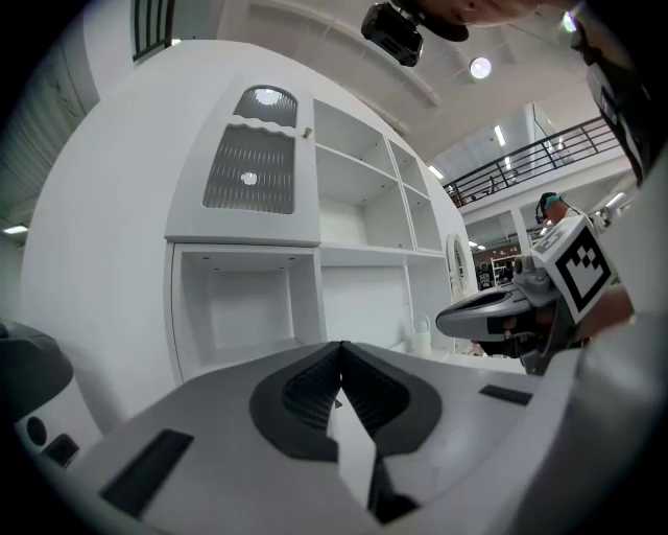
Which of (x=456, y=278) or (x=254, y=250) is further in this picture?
(x=456, y=278)

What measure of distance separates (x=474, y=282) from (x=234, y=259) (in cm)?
257.2

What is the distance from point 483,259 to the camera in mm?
5386

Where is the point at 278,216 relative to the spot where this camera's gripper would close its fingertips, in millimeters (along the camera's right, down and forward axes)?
(-126, -152, 185)

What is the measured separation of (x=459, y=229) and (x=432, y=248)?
1666 millimetres

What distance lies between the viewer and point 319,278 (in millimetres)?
338

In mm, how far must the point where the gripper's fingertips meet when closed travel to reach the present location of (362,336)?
628

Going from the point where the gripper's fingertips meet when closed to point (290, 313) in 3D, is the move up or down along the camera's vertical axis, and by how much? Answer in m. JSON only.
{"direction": "down", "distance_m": 0.110}

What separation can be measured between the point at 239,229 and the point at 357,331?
0.599m

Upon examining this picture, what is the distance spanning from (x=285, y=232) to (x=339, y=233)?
1.346 feet

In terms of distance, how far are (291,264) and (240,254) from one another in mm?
158

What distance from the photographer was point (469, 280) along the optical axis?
1.550 metres

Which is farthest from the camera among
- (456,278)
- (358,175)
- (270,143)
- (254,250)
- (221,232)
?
(456,278)

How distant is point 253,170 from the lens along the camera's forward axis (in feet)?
0.934

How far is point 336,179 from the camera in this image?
56.3 centimetres

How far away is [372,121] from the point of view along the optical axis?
3.703 feet

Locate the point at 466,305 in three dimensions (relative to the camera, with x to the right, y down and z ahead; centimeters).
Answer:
(15.9, 4.9, 16.1)

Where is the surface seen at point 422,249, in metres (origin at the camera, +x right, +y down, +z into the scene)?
(0.345, -0.070, 0.599)

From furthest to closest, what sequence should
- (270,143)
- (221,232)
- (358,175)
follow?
1. (358,175)
2. (270,143)
3. (221,232)

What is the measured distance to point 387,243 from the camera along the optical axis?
66.7cm

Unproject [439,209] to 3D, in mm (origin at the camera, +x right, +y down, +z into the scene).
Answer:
(1127, -628, 1513)

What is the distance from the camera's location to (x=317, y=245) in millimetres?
341

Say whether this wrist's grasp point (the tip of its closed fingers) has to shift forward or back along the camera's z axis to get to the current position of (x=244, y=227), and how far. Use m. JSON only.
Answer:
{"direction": "forward", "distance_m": 0.149}

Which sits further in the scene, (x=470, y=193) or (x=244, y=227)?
(x=470, y=193)

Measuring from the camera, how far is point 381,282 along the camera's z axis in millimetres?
789

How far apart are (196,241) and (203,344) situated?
238mm

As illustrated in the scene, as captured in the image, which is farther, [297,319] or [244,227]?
[297,319]
